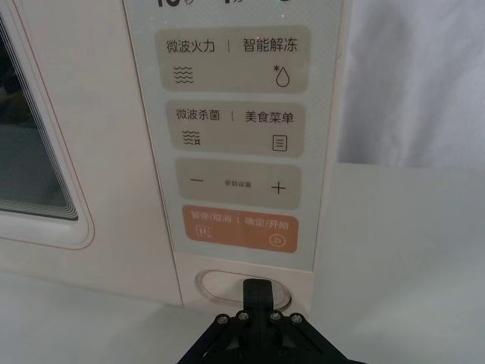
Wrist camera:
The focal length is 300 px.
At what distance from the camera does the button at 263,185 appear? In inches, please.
The camera is 5.3 in from the button at 263,185.
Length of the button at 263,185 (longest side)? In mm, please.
Estimated 57 mm.
